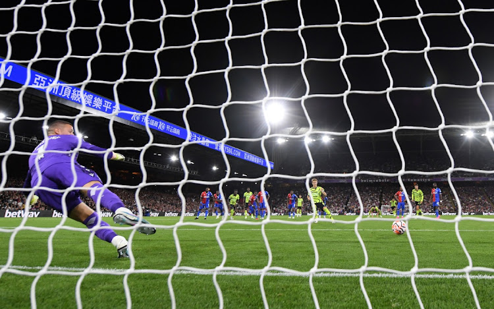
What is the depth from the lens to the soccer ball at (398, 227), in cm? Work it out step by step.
Edge pixels: (391, 227), (406, 227)
Real size parallel to the image plane ≈ 29.4 cm
Apparent size = 406 - 391 = 15 px
Focal length ≈ 320 px
Depth = focal length · real size / apparent size = 320 · 29.4 / 15 = 627.2 cm
